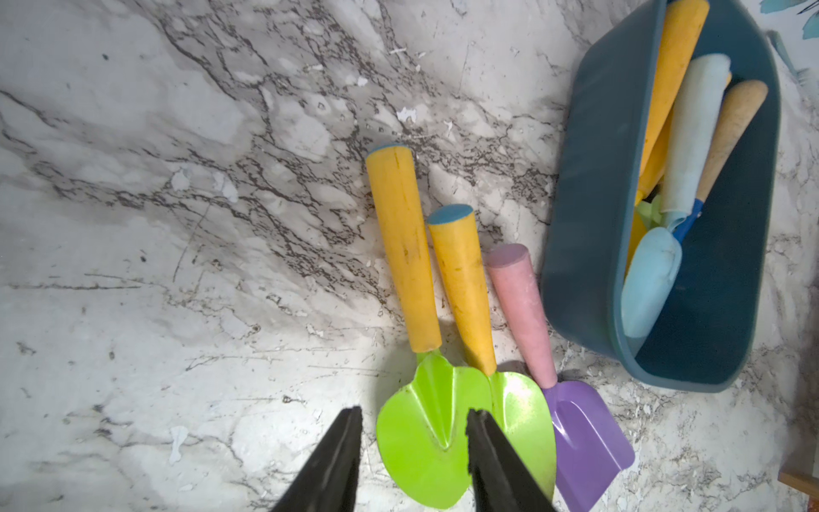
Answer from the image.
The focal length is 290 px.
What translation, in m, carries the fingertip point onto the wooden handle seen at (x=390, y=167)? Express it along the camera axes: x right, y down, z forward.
(-0.011, -0.094, 0.048)
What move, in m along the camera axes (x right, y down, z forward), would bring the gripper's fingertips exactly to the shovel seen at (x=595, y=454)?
(0.137, 0.085, 0.120)
